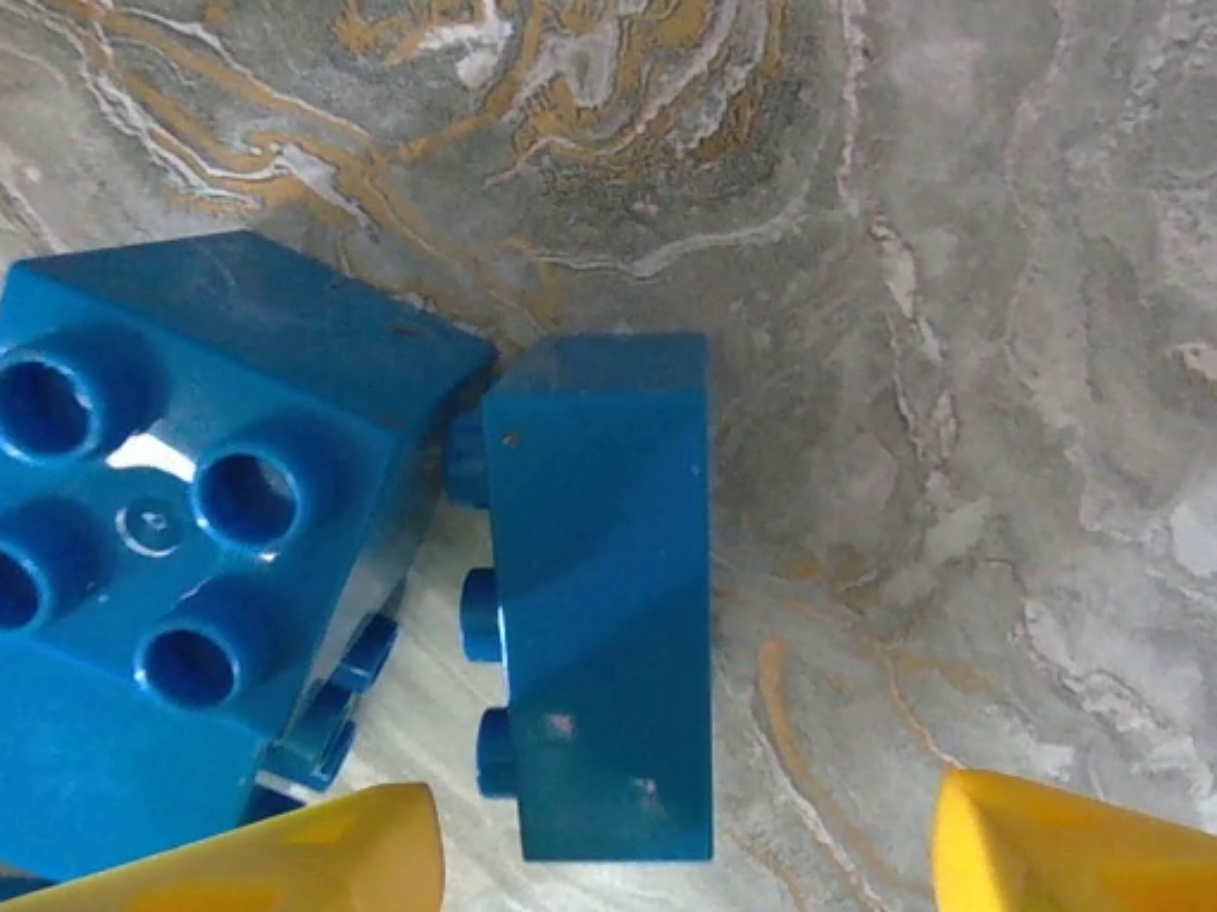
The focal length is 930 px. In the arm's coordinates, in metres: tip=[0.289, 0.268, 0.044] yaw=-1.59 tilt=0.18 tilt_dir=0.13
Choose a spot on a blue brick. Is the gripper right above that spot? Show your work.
Blue brick: at (591, 603)
Going straight down, the gripper lands at: (687, 824)
Error right in the image ~ -0.008 m
Error up in the image ~ 0.026 m
Image right, in the arm's axes = (cos(yaw), sin(yaw)) = (cos(-1.59), sin(-1.59)) = (-0.019, -1.000)
Image up, in the arm's axes = (-sin(yaw), cos(yaw)) = (1.000, -0.019)
Move = error right * image right + error up * image up = -0.008 * (-0.019, -1.000) + 0.026 * (1.000, -0.019) = (0.026, 0.008) m
Target = tip + move = (0.289, 0.268) + (0.026, 0.008) = (0.315, 0.276) m
Distance to move = sqrt(0.026**2 + 0.008**2) = 0.027 m
Lined up (within 0.02 m)? 0.027 >= 0.02, so no
